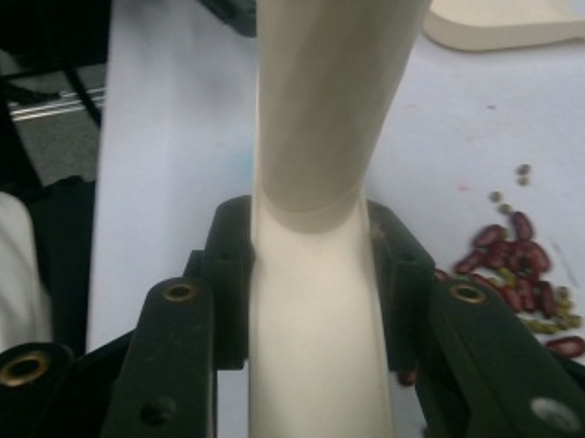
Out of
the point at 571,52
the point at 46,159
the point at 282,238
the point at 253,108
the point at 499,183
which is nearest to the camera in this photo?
the point at 282,238

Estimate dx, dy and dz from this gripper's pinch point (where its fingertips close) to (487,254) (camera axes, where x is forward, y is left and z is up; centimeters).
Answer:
(6.5, -8.3, -0.9)

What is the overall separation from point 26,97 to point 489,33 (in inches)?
51.78

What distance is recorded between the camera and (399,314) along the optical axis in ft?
0.266

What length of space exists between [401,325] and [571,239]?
5.70 inches

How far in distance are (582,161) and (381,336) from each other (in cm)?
19.0

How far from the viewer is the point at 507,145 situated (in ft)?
0.703

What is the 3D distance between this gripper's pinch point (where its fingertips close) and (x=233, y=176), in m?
0.103

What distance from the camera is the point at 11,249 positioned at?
0.731ft

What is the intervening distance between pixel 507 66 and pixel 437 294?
22.9 cm

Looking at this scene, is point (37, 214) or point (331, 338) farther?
point (37, 214)

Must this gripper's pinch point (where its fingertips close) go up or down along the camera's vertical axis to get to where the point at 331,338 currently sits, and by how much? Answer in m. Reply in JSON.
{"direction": "down", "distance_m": 0.017}

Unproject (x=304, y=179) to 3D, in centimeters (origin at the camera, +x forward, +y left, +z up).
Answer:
(8.8, -0.2, 0.9)

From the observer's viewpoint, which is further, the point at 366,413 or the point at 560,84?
the point at 560,84

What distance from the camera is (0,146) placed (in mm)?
300

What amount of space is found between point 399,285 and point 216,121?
0.578 ft

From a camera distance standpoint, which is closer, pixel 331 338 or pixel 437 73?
pixel 331 338

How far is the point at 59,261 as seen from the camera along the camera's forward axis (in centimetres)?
22.7

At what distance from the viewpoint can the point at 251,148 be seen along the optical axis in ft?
0.708

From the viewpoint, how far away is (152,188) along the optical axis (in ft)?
0.665

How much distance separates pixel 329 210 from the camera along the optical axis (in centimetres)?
9.5

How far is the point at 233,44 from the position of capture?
265 mm

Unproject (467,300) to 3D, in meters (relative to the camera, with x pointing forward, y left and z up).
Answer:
(0.071, -0.030, -0.014)

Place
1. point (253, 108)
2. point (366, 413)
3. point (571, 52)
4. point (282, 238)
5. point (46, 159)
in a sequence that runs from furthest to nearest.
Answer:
point (46, 159) → point (571, 52) → point (253, 108) → point (282, 238) → point (366, 413)

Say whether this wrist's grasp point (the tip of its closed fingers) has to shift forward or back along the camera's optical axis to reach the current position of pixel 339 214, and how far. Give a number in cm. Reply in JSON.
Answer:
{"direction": "back", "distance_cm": 1.8}

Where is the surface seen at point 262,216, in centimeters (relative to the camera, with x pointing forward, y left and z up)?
(9.5, 0.7, 0.1)

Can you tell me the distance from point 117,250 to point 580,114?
25.4cm
